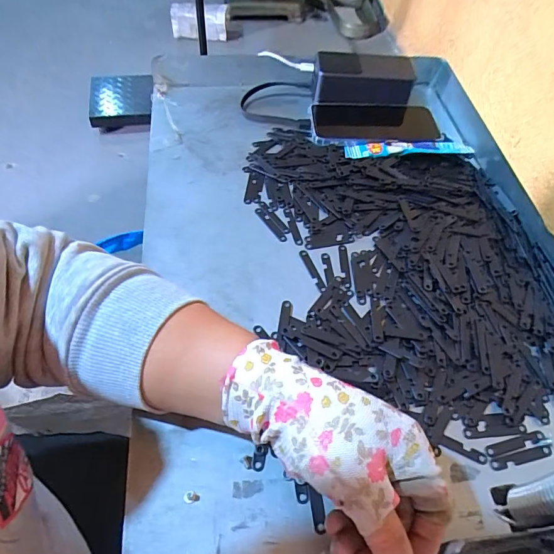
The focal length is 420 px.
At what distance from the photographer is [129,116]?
1.649m

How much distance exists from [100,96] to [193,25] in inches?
26.21

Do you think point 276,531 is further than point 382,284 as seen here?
No

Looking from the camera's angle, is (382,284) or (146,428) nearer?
(146,428)

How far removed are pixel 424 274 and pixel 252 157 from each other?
23.5 centimetres

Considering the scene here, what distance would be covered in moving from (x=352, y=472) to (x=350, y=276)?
0.212 m

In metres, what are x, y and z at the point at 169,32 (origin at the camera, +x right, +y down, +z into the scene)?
(-0.605, -1.377, 2.359)

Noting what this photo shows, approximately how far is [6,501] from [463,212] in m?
0.452

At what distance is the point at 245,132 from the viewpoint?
0.511 m

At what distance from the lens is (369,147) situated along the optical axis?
1.626ft

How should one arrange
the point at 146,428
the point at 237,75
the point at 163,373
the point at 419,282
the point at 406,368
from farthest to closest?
1. the point at 237,75
2. the point at 419,282
3. the point at 406,368
4. the point at 146,428
5. the point at 163,373

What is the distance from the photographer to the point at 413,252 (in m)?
0.408

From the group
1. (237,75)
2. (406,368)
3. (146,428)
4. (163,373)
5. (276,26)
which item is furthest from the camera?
(276,26)

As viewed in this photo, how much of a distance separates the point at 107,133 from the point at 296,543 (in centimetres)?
175.2

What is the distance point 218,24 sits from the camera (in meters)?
2.024

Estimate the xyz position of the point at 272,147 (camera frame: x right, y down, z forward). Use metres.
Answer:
(-0.005, -0.156, 0.501)

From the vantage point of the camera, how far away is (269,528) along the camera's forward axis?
0.904 ft

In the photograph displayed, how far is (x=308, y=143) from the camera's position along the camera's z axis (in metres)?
0.512

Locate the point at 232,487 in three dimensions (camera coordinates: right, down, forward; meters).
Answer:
(-0.030, 0.145, 0.288)

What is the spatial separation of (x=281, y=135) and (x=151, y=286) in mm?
302

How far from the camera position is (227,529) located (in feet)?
0.899

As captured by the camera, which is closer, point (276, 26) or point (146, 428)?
point (146, 428)

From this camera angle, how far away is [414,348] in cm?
35.2
